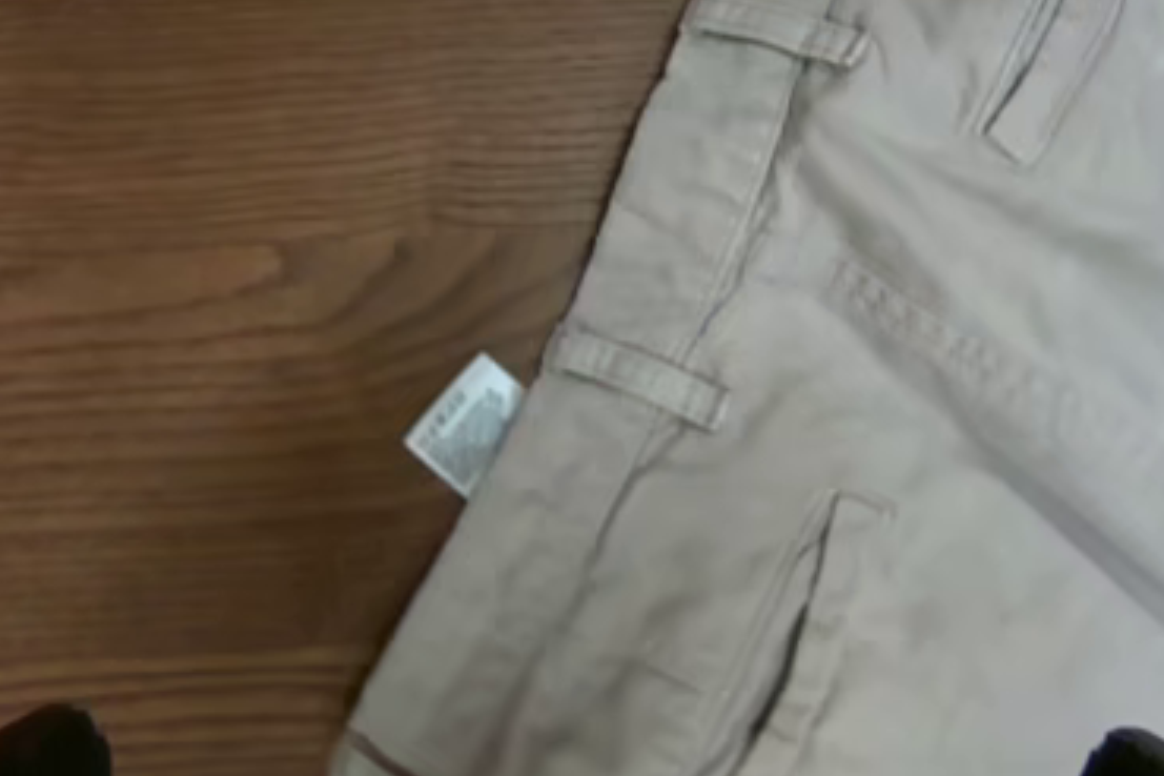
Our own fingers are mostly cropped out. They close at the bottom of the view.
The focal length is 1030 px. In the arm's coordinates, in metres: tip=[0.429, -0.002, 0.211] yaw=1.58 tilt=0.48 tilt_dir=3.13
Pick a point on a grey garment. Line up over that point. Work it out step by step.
Grey garment: pixel (1061, 417)
Where the gripper would land: (585, 530)
Error right in the picture ≈ 0.143 m
Error up in the picture ≈ 0.036 m
Picture right, in the arm's axes = (cos(yaw), sin(yaw)) = (cos(1.58), sin(1.58)) = (-0.009, 1.000)
Picture up, in the arm's axes = (-sin(yaw), cos(yaw)) = (-1.000, -0.009)
Move = error right * picture right + error up * picture up = 0.143 * (-0.009, 1.000) + 0.036 * (-1.000, -0.009) = (-0.037, 0.143) m
Target = tip + move = (0.429, -0.002) + (-0.037, 0.143) = (0.392, 0.141) m
Distance to move = sqrt((-0.037)^2 + 0.143^2) = 0.148 m
Already lined up (within 0.02 m)? 0.148 >= 0.02, so no
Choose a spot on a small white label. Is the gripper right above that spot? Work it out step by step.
Small white label: pixel (452, 436)
Where the gripper would land: (585, 530)
Error right in the picture ≈ -0.041 m
Error up in the picture ≈ 0.027 m
Picture right, in the arm's axes = (cos(yaw), sin(yaw)) = (cos(1.58), sin(1.58)) = (-0.009, 1.000)
Picture up, in the arm's axes = (-sin(yaw), cos(yaw)) = (-1.000, -0.009)
Move = error right * picture right + error up * picture up = -0.041 * (-0.009, 1.000) + 0.027 * (-1.000, -0.009) = (-0.027, -0.041) m
Target = tip + move = (0.429, -0.002) + (-0.027, -0.041) = (0.402, -0.043) m
Distance to move = sqrt((-0.027)^2 + (-0.041)^2) = 0.049 m
Lined up (within 0.02 m)? 0.049 >= 0.02, so no
